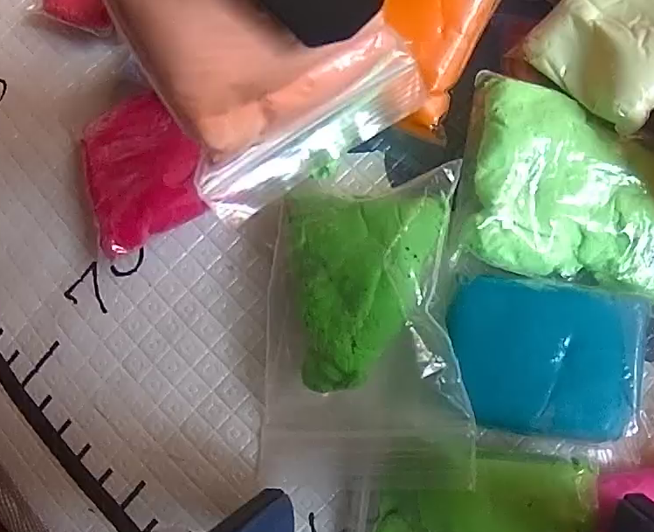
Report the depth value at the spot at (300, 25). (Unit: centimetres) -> 9.1 centimetres.
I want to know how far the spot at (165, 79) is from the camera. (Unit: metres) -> 0.099 metres.
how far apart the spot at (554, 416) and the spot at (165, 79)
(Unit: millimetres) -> 117 millimetres.
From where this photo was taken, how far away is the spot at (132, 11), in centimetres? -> 8.6 centimetres.
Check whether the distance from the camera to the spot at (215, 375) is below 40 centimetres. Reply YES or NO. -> YES.
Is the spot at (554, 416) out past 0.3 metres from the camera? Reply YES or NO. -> NO.
